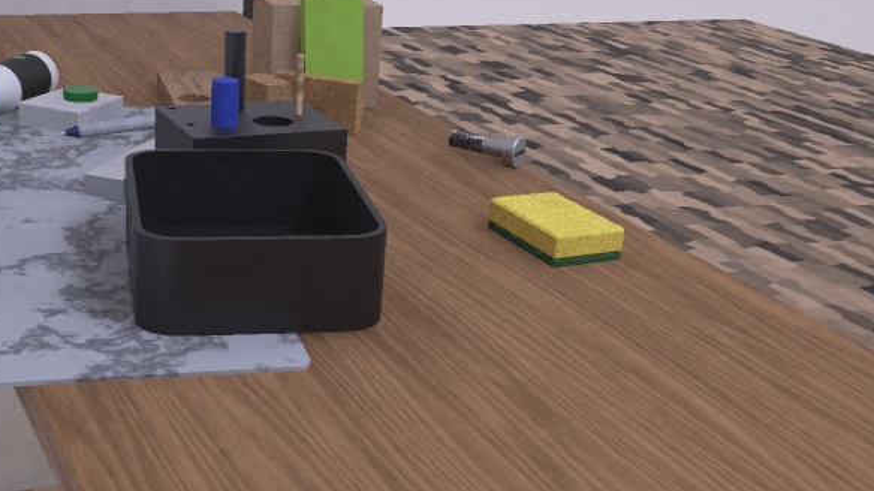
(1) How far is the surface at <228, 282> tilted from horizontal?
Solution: ~90°.
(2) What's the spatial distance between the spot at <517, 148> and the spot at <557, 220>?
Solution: ~22.2cm.
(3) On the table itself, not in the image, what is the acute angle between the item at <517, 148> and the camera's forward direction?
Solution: ~61°.
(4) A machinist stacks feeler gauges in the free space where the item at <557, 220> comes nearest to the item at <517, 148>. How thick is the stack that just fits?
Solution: ~14.0cm.
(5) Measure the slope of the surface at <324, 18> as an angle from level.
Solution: ~79°.
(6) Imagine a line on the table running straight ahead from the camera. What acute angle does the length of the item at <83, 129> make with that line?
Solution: ~46°.
